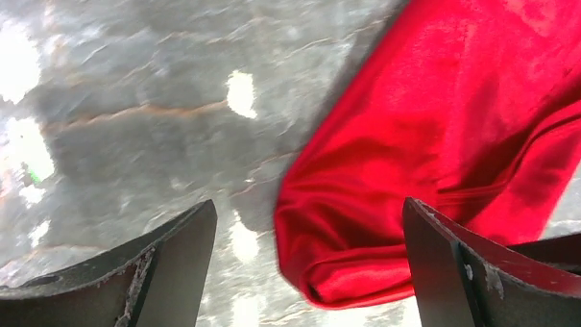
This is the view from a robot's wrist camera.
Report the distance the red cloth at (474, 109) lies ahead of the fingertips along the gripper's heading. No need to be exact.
89 millimeters
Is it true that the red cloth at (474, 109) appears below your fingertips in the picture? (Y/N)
N
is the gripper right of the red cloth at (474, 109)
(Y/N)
N
